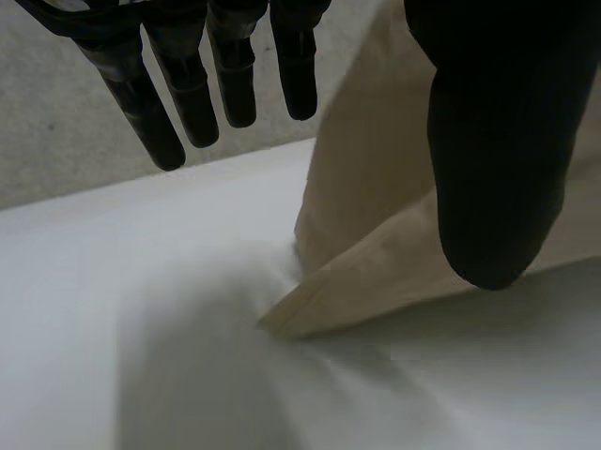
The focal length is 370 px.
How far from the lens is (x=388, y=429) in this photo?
25.8 cm

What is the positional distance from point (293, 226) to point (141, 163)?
29.0 cm

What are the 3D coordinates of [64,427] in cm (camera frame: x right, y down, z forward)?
(-16.2, 13.6, 25.0)

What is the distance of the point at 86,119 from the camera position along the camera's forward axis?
1.757 ft

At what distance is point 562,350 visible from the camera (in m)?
0.321

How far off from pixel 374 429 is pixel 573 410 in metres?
0.155

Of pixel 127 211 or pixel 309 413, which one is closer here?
pixel 309 413

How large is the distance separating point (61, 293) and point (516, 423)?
407 millimetres

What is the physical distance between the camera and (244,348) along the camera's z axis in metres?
0.311

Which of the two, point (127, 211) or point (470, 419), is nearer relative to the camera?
point (470, 419)

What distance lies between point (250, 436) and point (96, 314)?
0.611 feet

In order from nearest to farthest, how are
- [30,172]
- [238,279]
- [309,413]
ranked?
[309,413], [238,279], [30,172]

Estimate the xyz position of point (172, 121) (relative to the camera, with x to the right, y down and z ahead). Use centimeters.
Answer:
(-20.6, -17.1, 58.6)

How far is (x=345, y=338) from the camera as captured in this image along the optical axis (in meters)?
0.324

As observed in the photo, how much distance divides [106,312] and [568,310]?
44.4 centimetres

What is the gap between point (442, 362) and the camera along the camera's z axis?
0.307 m

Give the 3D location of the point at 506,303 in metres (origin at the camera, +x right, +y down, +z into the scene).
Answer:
(0.206, 0.075, 0.367)

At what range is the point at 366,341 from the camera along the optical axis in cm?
32.2

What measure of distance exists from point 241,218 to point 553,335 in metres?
0.357

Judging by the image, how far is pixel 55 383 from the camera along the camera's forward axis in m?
0.276

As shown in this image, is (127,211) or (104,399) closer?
(104,399)

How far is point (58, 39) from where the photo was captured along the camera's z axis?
496 mm

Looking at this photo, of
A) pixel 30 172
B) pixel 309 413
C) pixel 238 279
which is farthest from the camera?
pixel 30 172
